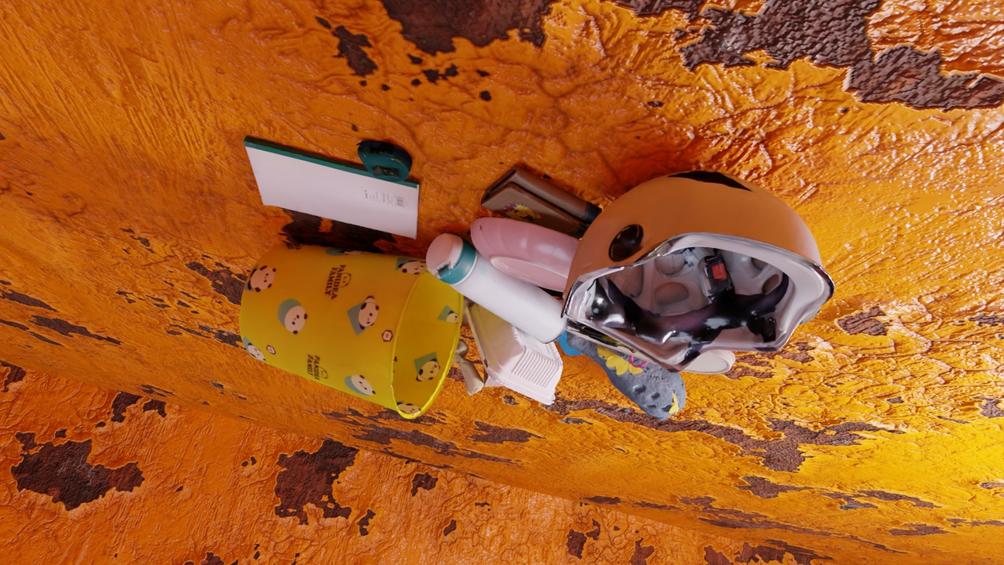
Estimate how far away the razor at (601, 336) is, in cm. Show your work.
Edge pixels: (566, 325), (636, 352)
Actual size across the view ≈ 10.7 cm
Size in the image = √((636 - 566)² + (352 - 325)²) = 75 px
Focal length ≈ 720 px
Distance from the camera = focal length · actual size / size in the image = 720 · 10.7 / 75 = 102.7 cm
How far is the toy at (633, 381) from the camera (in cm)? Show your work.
Edge pixels: (567, 344), (686, 390)
Actual size across the view ≈ 21.5 cm
Size in the image = √((686 - 567)² + (390 - 344)²) = 128 px
Distance from the camera = focal length · actual size / size in the image = 720 · 21.5 / 128 = 120.9 cm
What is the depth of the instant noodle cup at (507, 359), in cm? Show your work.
Edge pixels: (465, 314), (562, 363)
Actual size across the view ≈ 16.3 cm
Size in the image = √((562 - 465)² + (363 - 314)²) = 109 px
Distance from the camera = focal length · actual size / size in the image = 720 · 16.3 / 109 = 107.7 cm
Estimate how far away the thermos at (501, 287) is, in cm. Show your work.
Edge pixels: (430, 246), (563, 331)
Actual size across the view ≈ 21.6 cm
Size in the image = √((563 - 430)² + (331 - 246)²) = 158 px
Distance from the camera = focal length · actual size / size in the image = 720 · 21.6 / 158 = 98.4 cm
